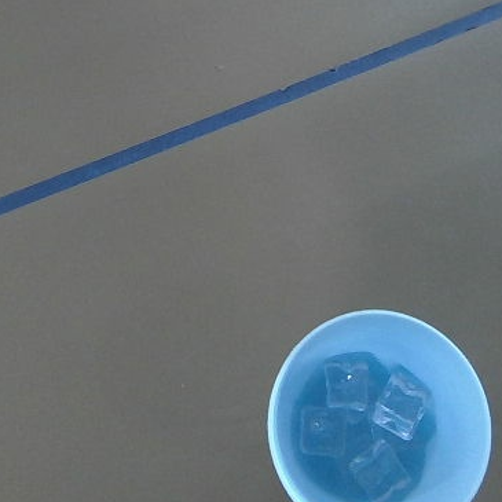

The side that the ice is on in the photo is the right.
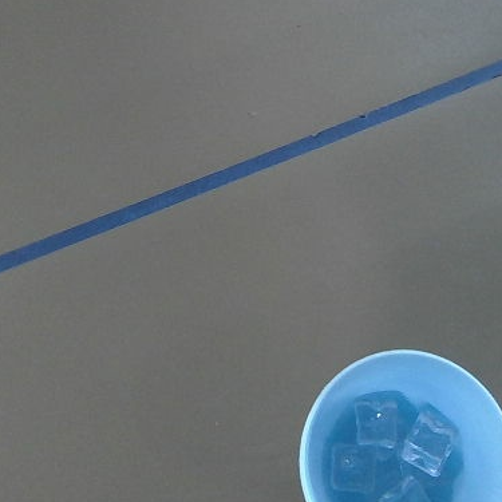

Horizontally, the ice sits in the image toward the right.
